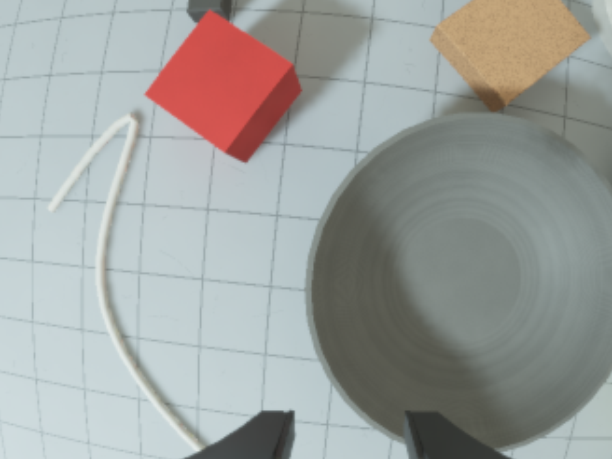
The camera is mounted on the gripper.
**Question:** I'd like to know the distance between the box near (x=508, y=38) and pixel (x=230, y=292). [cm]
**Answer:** 20.7

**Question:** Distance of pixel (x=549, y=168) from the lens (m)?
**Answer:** 0.227

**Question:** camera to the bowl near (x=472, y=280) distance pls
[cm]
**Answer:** 26.0

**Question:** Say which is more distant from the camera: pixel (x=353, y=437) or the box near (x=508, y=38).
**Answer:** pixel (x=353, y=437)

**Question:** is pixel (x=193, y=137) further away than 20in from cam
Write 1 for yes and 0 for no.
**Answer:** 0

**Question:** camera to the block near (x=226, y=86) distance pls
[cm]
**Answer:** 21.9

